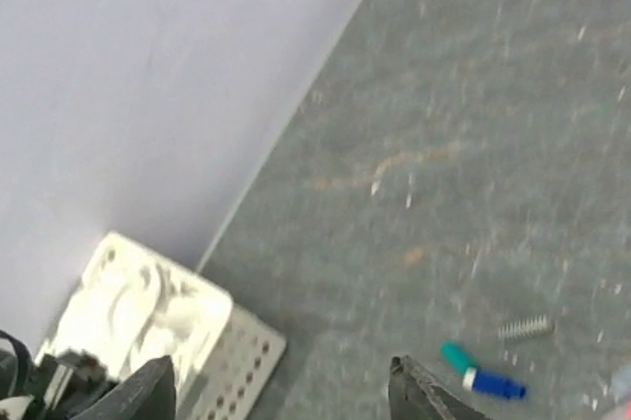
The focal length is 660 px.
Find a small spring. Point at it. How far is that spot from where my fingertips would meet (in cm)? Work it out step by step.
Where the fingertips would meet: at (282, 370), depth ≈ 15.0 cm
Small spring: at (536, 325), depth ≈ 43.0 cm
Ahead = object depth - fingertip depth = 43.0 - 15.0 = 28.0 cm
Right of the fingertips ≈ 16.4 cm
Down from the fingertips ≈ 0.2 cm
Straight-line distance = √(ahead² + right² + down²) = √(28.0² + 16.4² + 0.2²) = 32.4 cm
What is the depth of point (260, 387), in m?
0.58
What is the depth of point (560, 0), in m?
0.54
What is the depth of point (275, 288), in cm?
63.9
